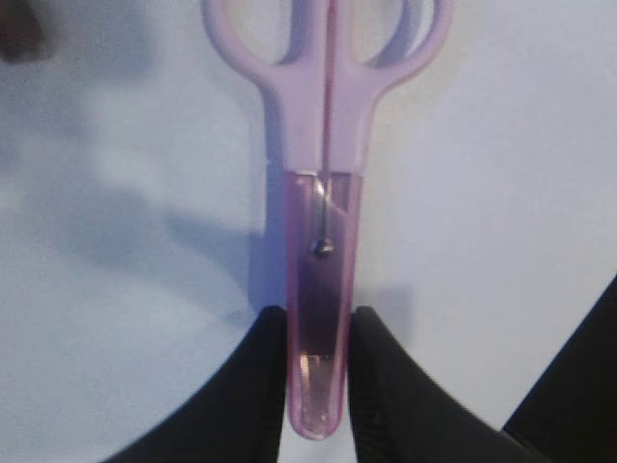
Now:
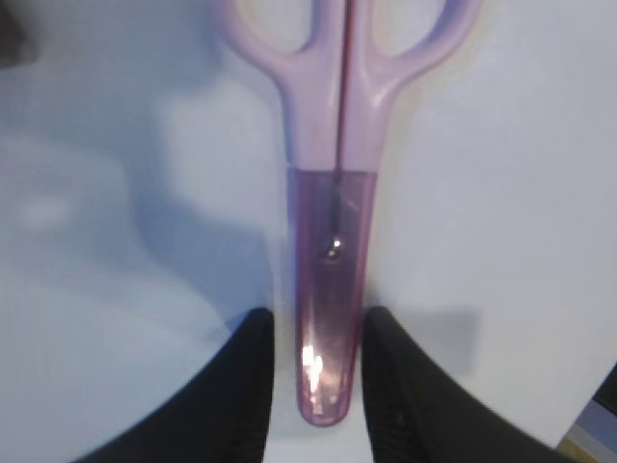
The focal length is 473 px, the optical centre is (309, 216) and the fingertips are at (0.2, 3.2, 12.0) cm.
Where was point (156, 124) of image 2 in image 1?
[151, 128]
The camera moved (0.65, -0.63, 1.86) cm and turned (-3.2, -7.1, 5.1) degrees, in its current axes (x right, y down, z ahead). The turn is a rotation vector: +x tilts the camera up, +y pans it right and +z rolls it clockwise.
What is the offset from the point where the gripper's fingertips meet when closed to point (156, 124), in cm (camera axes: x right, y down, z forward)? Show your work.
Match in image 1: (151, 128)
Lens distortion: small
Corrected for the turn = (151, 128) rotated by (3.2, 7.1, -5.1) degrees = (204, 115)
Disparity in x = 204 − 156 = 48 px
Pixels from centre = 204 − 309 = -105 px
Depth = (focal length × move right − pixels from centre × move ahead) / disparity = (473 × 0.65 − (-105) × 1.86) / 48 = (307.45 − (-195.3)) / 48 = 502.75 / 48 = 10.5 cm
Right of the camera = (x − centre x) × depth / focal length = (156 − 309) × 10.5 / 473 = -3.4 cm
Down from the camera = (y − centre y) × depth / focal length = (124 − 216) × 10.5 / 473 = -2.0 cm
Offset = (right, down, depth) − fingertips = (-3.4, -2.0, 10.5) − (0.2, 3.2, 12.0) = (-3.6, -5.2, -1.5) cm
If I closed now, would that point be between the fingertips? no
